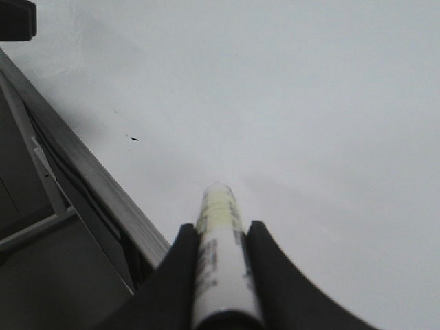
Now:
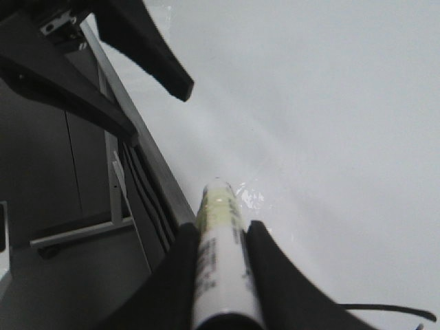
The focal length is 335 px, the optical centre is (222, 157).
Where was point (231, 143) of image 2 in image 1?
[119, 69]
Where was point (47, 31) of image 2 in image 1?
out of view
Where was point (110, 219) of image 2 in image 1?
[53, 212]
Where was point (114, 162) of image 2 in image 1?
[35, 149]
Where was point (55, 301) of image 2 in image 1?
[15, 308]
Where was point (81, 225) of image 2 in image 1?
[22, 225]
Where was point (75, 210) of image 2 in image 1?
[10, 212]
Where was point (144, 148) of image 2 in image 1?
[27, 103]
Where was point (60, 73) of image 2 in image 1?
out of view
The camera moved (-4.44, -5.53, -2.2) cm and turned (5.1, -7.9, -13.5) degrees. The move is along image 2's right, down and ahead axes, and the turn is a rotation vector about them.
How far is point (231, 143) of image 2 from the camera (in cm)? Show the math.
In image 1: (119, 69)
Lens distortion: small
With the camera's turn undone = (119, 69) rotated by (-5.1, 7.9, 13.5) degrees = (188, 87)
Disparity in y = 87 − 143 = -56 px
Pixels from centre = 87 − 157 = -70 px
Depth = (focal length × move down − pixels from centre × move ahead) ÷ disparity = (335 × (-5.53) − (-70) × (-2.2)) ÷ (-56) = (-1852.55 − 154) ÷ (-56) = -2006.55 ÷ (-56) = 35.8 cm
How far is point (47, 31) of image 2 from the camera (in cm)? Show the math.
In image 1: out of view, so can't triangulate
Depth by eye ≈ 17.7 cm
